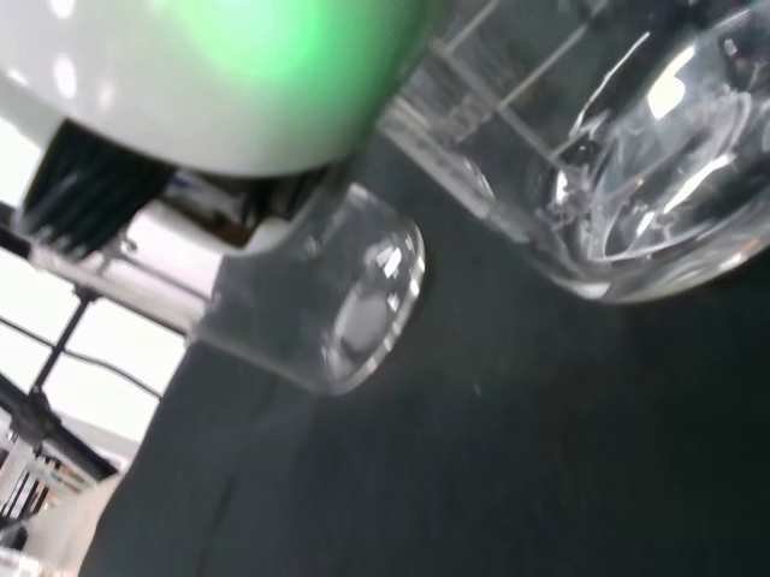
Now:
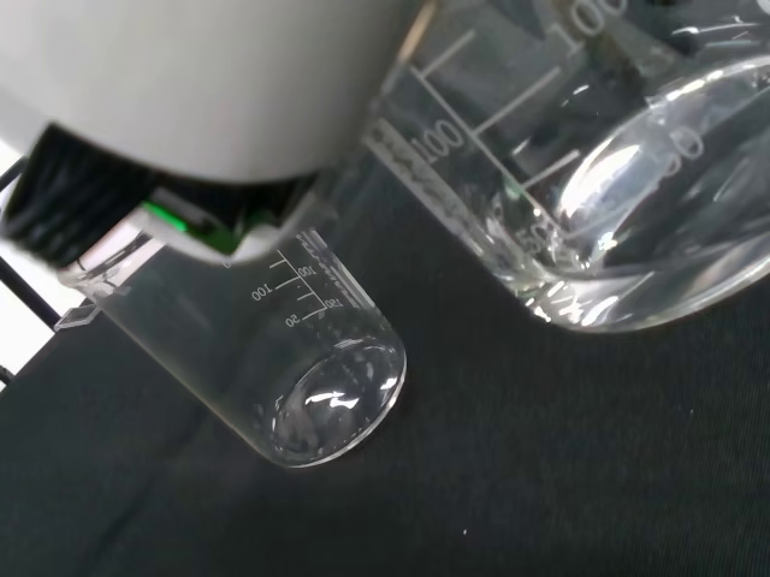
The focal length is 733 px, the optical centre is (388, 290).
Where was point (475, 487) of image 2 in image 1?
[488, 340]
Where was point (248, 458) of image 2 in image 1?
[310, 396]
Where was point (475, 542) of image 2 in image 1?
[491, 396]
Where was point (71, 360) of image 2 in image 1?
[193, 367]
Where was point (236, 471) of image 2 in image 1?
[302, 412]
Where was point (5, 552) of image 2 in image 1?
[154, 552]
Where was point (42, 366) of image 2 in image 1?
[176, 381]
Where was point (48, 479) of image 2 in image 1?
[181, 476]
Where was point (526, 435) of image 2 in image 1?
[529, 265]
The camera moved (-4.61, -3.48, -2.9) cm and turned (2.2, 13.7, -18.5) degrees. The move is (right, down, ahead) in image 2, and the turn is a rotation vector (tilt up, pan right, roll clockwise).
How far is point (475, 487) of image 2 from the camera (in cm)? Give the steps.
Match in image 1: (488, 340)
Lens distortion: small
Corrected for the turn = (488, 340) rotated by (-2.2, -13.7, 18.5) degrees = (289, 369)
Parallax in x = 289 - 475 = -186 px
Pixels from centre = 289 - 388 = -99 px
Depth = (focal length * move right - pixels from centre * move ahead) / parallax = (733 * (-4.61) - (-99) * (-2.9)) / (-186) = (-3379.13 - 287.1) / (-186) = -3666.23 / (-186) = 19.7 cm
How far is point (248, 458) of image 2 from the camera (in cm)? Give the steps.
Match in image 1: (310, 396)
Lens distortion: small
Corrected for the turn = (310, 396) rotated by (-2.2, -13.7, 18.5) degrees = (89, 370)
Parallax in x = 89 - 248 = -159 px
Pixels from centre = 89 - 388 = -299 px
Depth = (focal length * move right - pixels from centre * move ahead) / parallax = (733 * (-4.61) - (-299) * (-2.9)) / (-159) = (-3379.13 - 867.1) / (-159) = -4246.23 / (-159) = 26.7 cm
